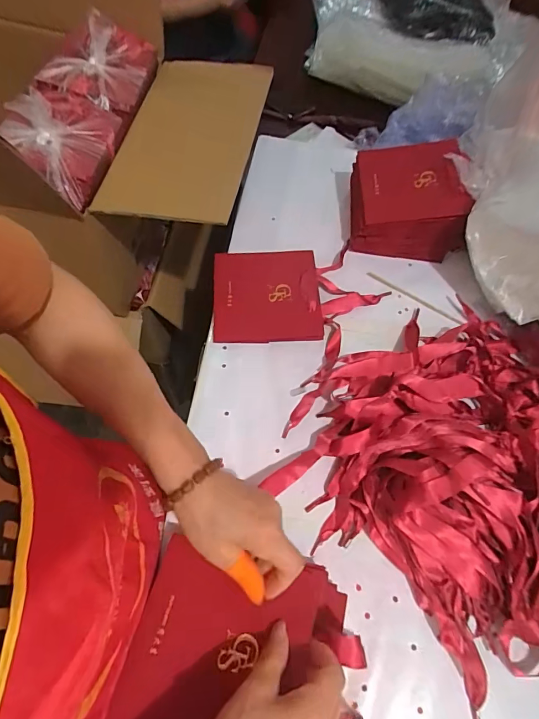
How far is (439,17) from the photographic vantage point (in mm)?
963

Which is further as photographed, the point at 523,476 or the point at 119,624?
the point at 523,476

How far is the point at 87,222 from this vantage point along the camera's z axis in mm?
571

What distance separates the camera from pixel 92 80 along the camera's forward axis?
1.955 feet

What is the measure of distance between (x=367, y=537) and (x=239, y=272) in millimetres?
358

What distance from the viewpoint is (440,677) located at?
0.366 meters

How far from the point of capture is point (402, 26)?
0.969 meters

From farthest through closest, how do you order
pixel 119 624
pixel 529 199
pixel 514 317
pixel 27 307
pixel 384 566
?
pixel 514 317, pixel 529 199, pixel 384 566, pixel 119 624, pixel 27 307

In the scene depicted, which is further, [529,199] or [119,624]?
[529,199]

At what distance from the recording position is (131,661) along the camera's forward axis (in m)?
0.314

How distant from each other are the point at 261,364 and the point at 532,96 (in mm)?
508

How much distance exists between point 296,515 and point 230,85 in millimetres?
735

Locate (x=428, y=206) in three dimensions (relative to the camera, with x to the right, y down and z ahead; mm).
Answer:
(221, -212, 560)

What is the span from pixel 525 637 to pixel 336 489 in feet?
0.688

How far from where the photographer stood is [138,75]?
637mm

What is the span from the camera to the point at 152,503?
41.2 centimetres

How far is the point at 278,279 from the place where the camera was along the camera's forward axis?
0.543 metres

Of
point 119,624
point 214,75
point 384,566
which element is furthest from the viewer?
point 214,75

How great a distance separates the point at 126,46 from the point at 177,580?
758 millimetres

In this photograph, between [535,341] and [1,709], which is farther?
[535,341]

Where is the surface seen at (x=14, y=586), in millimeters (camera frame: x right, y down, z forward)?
(-92, 82, 146)

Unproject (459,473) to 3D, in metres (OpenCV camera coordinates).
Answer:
(0.177, 0.106, 0.375)

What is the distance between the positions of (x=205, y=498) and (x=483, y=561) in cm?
27.8
